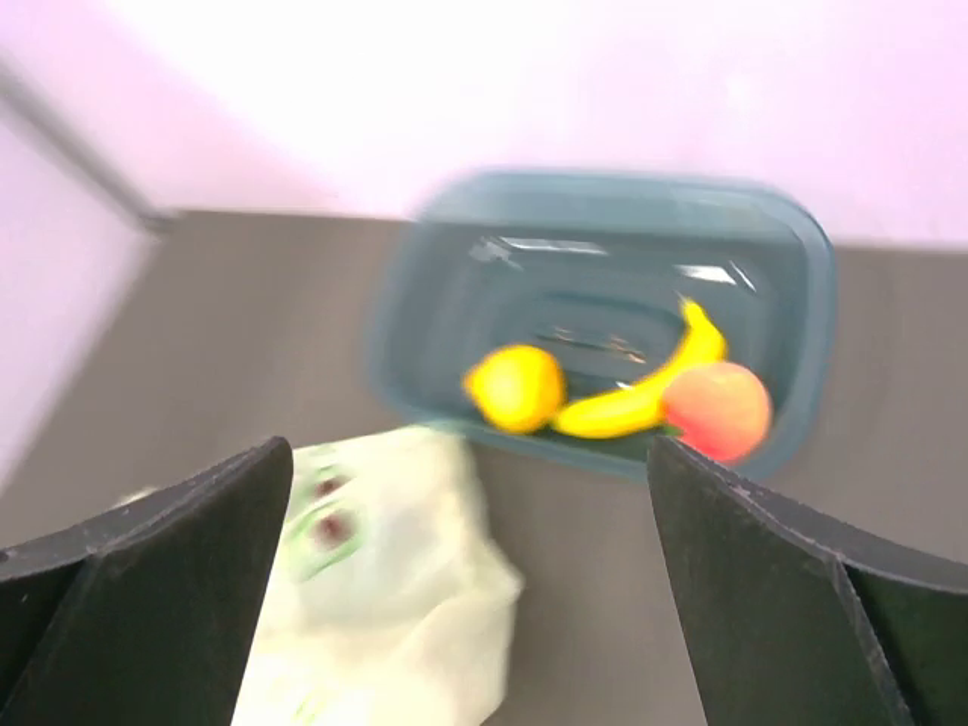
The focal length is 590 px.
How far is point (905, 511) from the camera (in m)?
0.43
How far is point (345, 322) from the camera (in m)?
0.67
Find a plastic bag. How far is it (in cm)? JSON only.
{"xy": [387, 619], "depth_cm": 37.7}
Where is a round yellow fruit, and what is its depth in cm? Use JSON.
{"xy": [516, 386], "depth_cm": 49.0}
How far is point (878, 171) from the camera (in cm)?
45.7
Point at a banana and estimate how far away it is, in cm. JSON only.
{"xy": [623, 412], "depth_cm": 48.4}
